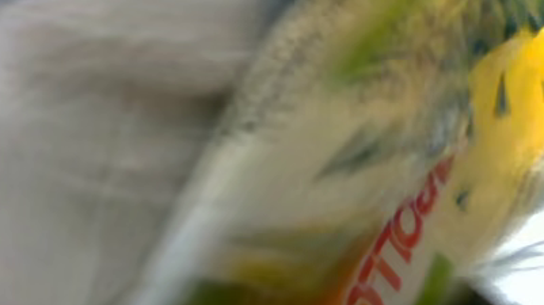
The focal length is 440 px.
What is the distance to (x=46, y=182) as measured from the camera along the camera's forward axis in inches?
3.85

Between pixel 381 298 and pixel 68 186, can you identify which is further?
pixel 68 186

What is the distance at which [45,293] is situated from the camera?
101 mm

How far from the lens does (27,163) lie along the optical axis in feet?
0.320

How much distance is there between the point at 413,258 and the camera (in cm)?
6.9

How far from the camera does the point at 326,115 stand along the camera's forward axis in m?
0.079

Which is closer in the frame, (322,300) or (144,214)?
(322,300)

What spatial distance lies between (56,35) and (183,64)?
0.027m

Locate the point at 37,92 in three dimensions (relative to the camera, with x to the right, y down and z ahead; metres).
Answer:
(-0.050, -0.013, 0.095)

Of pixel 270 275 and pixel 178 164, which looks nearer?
pixel 270 275

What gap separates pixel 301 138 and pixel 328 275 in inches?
0.98

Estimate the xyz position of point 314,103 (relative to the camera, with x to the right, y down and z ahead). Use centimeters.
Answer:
(0.8, -0.9, 8.0)

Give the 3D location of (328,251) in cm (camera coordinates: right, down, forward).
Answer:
(0.9, 1.5, 6.7)

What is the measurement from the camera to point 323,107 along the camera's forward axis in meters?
0.080

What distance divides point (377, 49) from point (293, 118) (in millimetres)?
22

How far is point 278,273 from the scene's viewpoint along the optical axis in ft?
0.213

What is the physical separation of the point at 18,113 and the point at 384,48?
7.8cm

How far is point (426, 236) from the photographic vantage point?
0.072 m

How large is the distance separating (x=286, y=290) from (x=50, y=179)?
0.203ft

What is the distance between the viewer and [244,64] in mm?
92

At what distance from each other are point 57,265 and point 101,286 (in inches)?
0.41
